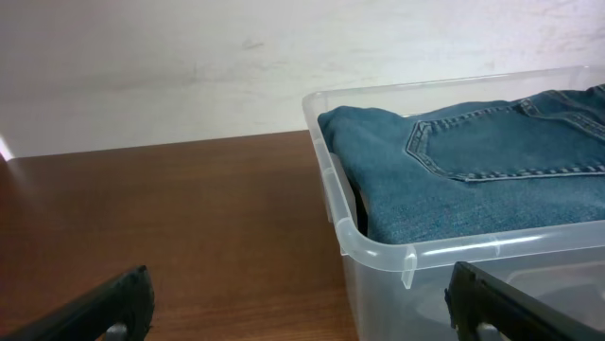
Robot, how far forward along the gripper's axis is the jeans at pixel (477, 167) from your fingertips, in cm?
15.5

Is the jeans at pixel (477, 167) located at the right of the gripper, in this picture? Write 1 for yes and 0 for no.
1

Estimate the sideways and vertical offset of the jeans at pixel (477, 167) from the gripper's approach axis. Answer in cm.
right 14.3, down 3.4

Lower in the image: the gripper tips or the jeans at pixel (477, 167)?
the gripper tips

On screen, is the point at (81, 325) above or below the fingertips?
below

